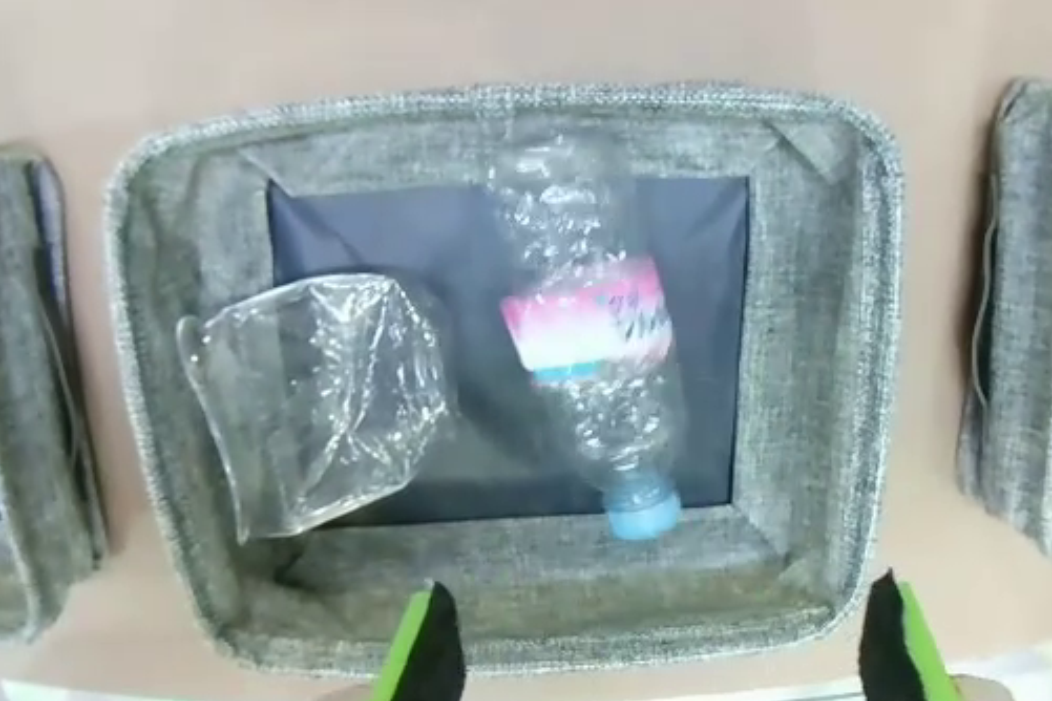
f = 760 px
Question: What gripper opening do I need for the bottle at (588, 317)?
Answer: It's about 5.9 cm across.

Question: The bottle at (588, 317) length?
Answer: Somewhere around 17.4 cm.

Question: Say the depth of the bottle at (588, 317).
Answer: It's about 27.9 cm away.

